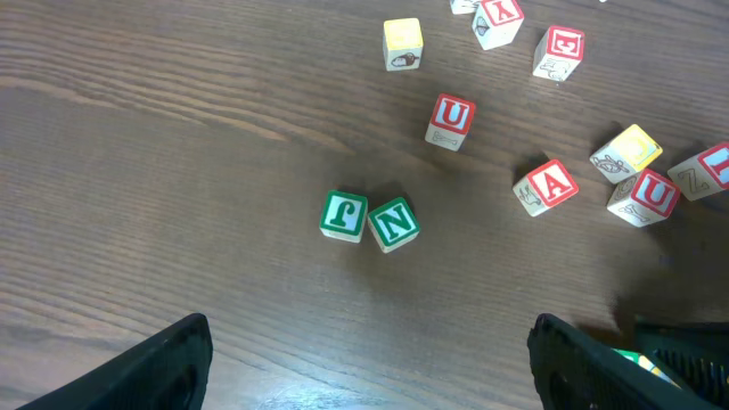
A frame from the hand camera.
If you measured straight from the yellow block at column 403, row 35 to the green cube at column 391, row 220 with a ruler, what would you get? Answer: They're about 160 millimetres apart.
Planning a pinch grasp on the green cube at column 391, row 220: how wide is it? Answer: About 31 millimetres, judging by the image.
